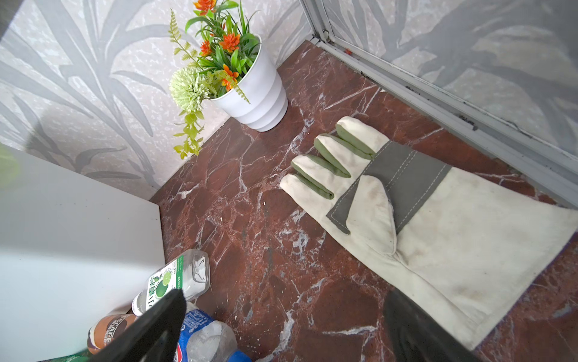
Q: Tell me how far it is between pixel (330,253) and pixel (370,45). (in cm) Roughly is fine. Answer in JSON.
A: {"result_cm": 37}
Q: distance camera pixel (370,45)
(in cm) Roughly is fine. Answer in JSON.
A: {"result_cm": 39}
Q: Compared with pixel (262,220), is pixel (266,296) farther from the camera? Answer in JSON.
A: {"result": false}
Q: From the camera's point of view, is pixel (209,344) or pixel (159,288) farther away? Answer in JSON.
A: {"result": "pixel (159,288)"}
Q: Taking pixel (330,253) as the closer one, how much farther is pixel (83,256) (cm)? Roughly is fine. Answer in JSON.
A: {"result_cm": 6}
